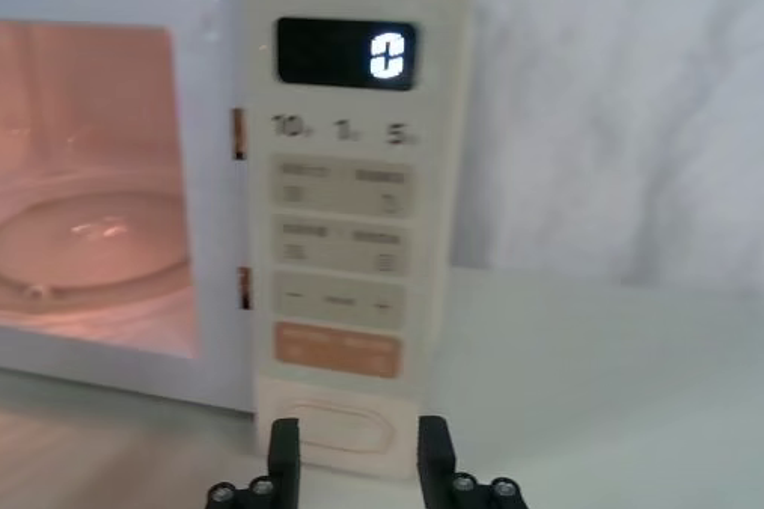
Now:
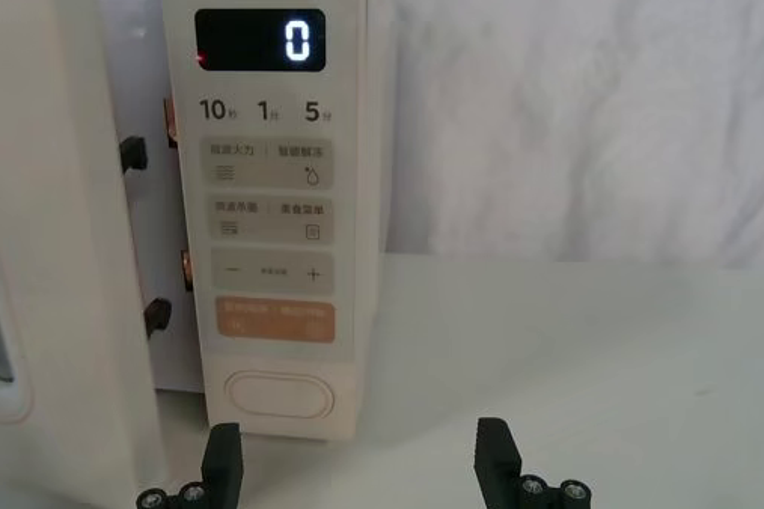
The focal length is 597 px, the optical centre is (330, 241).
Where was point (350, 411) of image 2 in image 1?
[409, 450]
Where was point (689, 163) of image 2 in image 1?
out of view
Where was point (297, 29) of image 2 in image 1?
[387, 44]
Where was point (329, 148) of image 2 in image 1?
[411, 174]
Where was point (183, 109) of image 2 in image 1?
[254, 122]
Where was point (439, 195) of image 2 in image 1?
[501, 206]
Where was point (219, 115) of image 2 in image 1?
[293, 132]
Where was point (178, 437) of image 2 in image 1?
[227, 460]
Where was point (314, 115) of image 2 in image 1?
[397, 138]
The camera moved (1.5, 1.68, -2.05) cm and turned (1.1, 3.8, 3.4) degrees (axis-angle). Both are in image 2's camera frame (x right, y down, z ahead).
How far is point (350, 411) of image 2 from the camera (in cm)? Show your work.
In image 1: (409, 450)
Lens distortion: small
Corrected for the turn = (409, 450) rotated by (-1.1, -3.8, -3.4) degrees = (382, 457)
Parallax in y = 457 − 411 = 46 px
Pixels from centre = 457 − 241 = 216 px
Depth = (focal length × move down − pixels from centre × move ahead) ÷ parallax = (597 × 1.68 − 216 × (-2.05)) ÷ 46 = (1002.96 − (-442.8)) ÷ 46 = 1445.76 ÷ 46 = 31.4 cm
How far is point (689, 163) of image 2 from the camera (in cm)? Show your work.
In image 1: out of view, so can't triangulate
Estimated depth ≈ 57.7 cm
